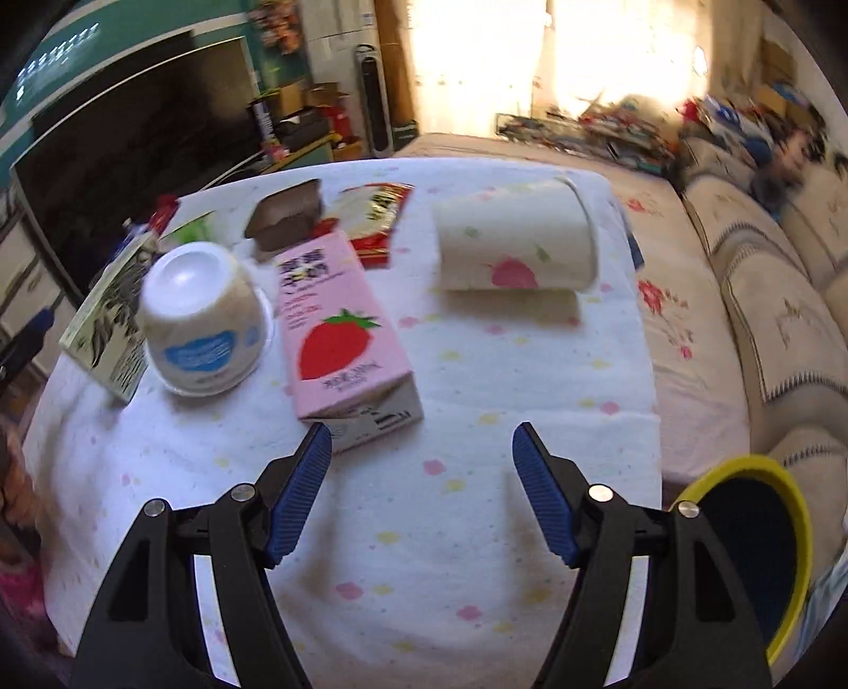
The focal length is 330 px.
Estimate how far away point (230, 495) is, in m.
0.069
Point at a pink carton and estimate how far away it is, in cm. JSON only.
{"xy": [351, 379], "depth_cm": 12.3}
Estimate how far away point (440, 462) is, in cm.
13.9
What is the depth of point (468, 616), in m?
0.096
